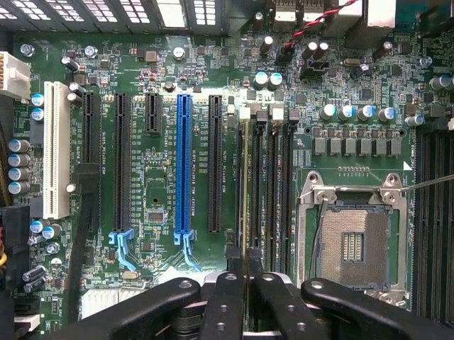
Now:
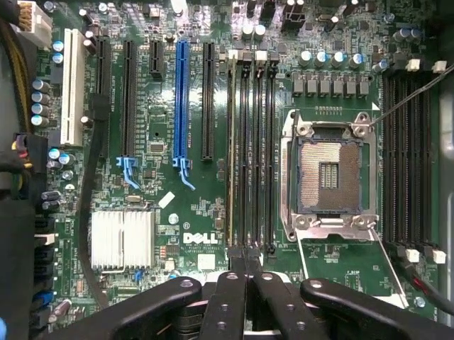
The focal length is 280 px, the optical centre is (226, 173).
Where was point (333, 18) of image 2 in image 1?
[362, 66]
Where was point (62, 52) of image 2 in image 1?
[42, 107]
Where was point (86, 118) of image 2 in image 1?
[72, 187]
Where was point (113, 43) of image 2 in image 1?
[102, 93]
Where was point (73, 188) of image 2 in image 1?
[60, 262]
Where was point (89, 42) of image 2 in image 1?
[74, 96]
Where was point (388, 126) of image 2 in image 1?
[422, 191]
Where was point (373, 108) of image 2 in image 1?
[404, 168]
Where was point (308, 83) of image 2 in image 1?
[332, 142]
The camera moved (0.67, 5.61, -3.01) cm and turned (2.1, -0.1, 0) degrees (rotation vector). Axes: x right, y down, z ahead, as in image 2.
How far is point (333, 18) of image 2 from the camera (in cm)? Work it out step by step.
Match in image 1: (362, 66)
Lens distortion: small
Corrected for the turn = (362, 66) rotated by (-2.1, 0.1, 0) degrees = (361, 78)
Shift in y = 78 - 18 = 60 px
Pixels from centre = 78 - 173 = -95 px
Depth = (focal length * move down - pixels from centre * move ahead) / shift = (280 * 5.61 - (-95) * (-3.01)) / 60 = (1570.8 - 285.95) / 60 = 1284.85 / 60 = 21.4 cm
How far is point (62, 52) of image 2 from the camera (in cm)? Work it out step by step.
Match in image 1: (42, 107)
Lens distortion: small
Corrected for the turn = (42, 107) rotated by (-2.1, 0.1, 0) degrees = (44, 118)
Shift in y = 118 - 52 = 66 px
Pixels from centre = 118 - 173 = -55 px
Depth = (focal length * move down - pixels from centre * move ahead) / shift = (280 * 5.61 - (-55) * (-3.01)) / 66 = (1570.8 - 165.55) / 66 = 1405.25 / 66 = 21.3 cm
